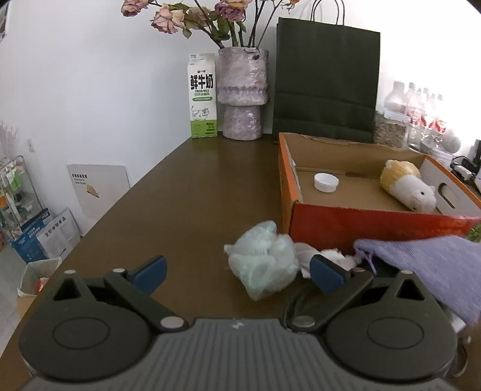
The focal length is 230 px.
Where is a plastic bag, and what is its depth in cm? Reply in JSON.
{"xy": [263, 260], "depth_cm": 16.8}
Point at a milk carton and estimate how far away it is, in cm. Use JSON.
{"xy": [201, 69], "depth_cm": 49.8}
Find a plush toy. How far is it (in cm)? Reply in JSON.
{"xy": [401, 181], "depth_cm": 29.6}
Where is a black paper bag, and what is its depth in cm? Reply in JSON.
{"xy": [328, 65], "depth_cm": 42.4}
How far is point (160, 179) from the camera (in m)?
0.390
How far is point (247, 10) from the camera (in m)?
0.453
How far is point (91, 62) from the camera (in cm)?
60.4
